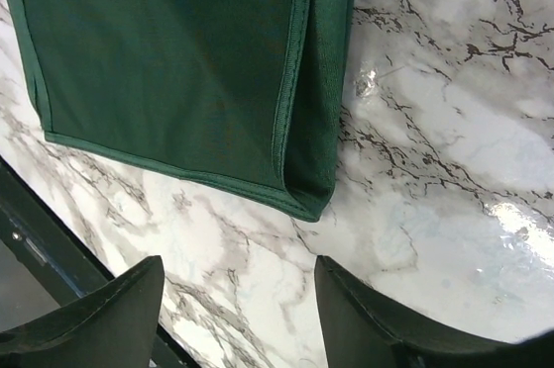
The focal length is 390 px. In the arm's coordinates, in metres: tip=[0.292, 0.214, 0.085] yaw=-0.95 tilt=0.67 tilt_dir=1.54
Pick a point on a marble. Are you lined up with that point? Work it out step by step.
Marble: pixel (445, 214)
Going straight down, the gripper lands at: (307, 203)
Offset right in the image ≈ 0.061 m
Offset up in the image ≈ 0.007 m (measured in the arm's xy plane; from this camera angle, the point appears below the landing spot)
Image right, in the arm's axes = (cos(yaw), sin(yaw)) = (cos(-0.95), sin(-0.95)) = (0.582, -0.813)
Image up, in the arm's axes = (-sin(yaw), cos(yaw)) = (0.813, 0.582)
Move = offset right * image right + offset up * image up = 0.061 * (0.582, -0.813) + 0.007 * (0.813, 0.582) = (0.041, -0.046) m
Goal = tip + move = (0.292, 0.214) + (0.041, -0.046) = (0.333, 0.168) m
Distance to move = sqrt(0.041^2 + (-0.046)^2) = 0.062 m
Lined up (within 0.02 m)? 0.062 >= 0.02, so no
